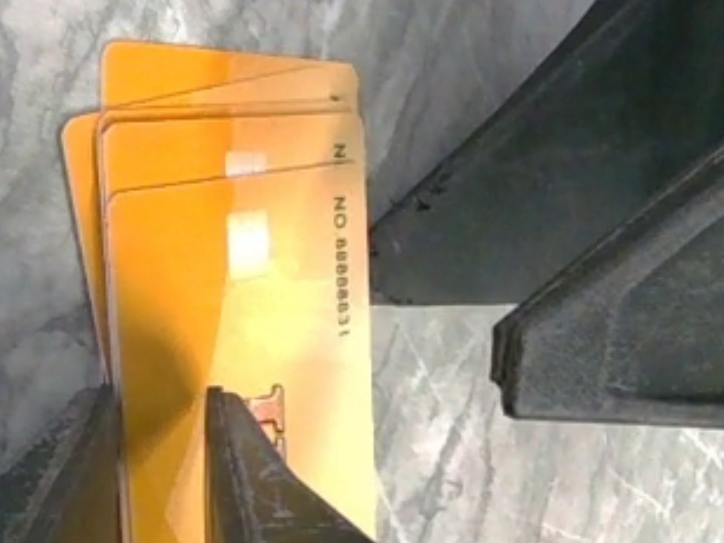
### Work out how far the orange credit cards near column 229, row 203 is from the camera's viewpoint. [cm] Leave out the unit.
16

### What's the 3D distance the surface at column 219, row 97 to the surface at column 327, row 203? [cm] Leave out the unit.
3

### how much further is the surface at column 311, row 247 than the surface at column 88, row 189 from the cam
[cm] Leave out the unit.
3

